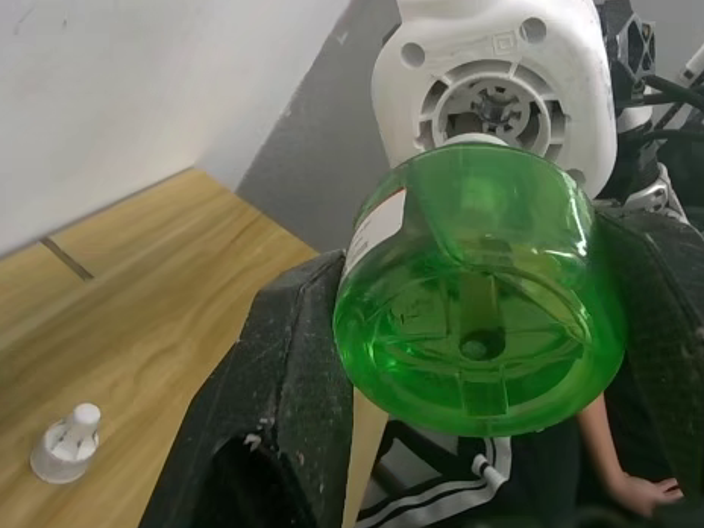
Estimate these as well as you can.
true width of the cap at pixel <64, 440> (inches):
1.0
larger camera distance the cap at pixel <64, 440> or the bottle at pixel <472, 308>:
cap
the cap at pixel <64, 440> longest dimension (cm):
4.1
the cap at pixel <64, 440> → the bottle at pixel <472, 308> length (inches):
11.0
